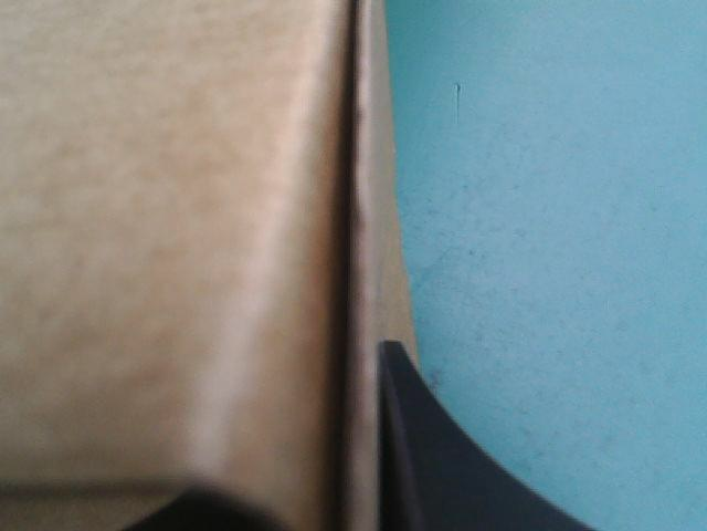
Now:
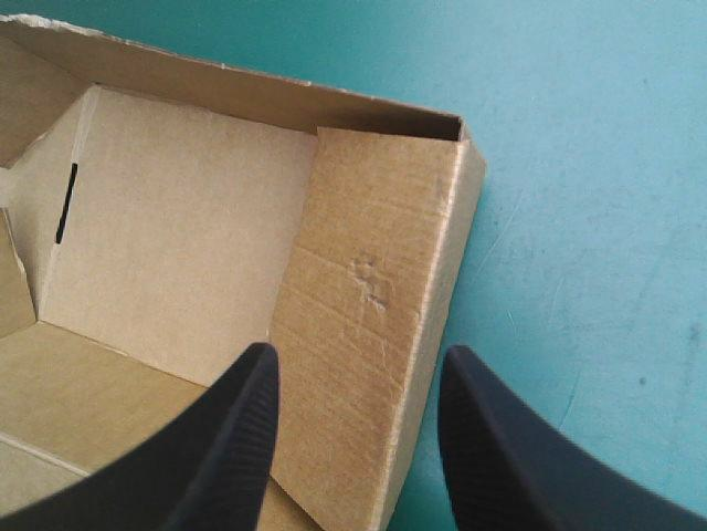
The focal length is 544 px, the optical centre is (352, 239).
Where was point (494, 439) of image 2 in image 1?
on the gripper
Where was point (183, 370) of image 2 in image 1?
out of view
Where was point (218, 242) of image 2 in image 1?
out of view
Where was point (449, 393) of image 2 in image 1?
on the gripper
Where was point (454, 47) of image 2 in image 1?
out of view
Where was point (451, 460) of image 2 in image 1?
on the gripper
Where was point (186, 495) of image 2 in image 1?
on the gripper
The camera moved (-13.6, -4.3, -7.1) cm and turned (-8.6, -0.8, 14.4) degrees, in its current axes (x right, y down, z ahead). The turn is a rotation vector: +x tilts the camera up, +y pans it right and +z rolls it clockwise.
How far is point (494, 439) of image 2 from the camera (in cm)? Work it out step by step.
Match in image 1: it moves with the camera, so can't triangulate
Estimated depth ≈ 8.2 cm
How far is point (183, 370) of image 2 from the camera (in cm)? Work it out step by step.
Match in image 1: out of view, so can't triangulate
Estimated depth ≈ 36.8 cm
